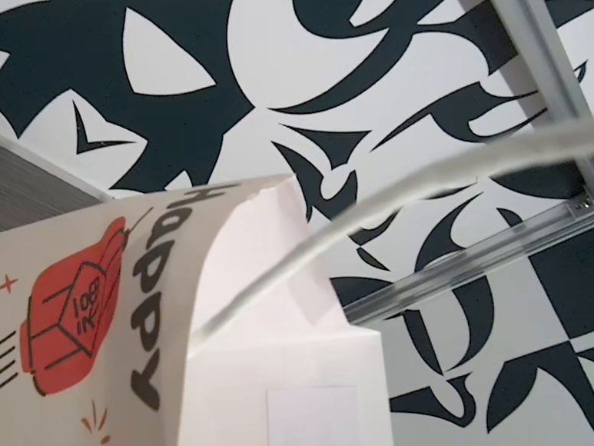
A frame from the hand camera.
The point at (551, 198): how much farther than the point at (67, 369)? 73.0 cm
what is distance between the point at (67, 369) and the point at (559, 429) 79.5 cm
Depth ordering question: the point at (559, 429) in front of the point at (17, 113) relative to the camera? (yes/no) No
